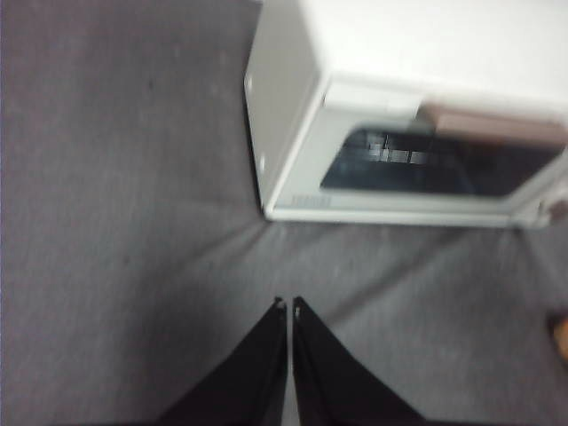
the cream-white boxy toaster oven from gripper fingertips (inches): 8.6
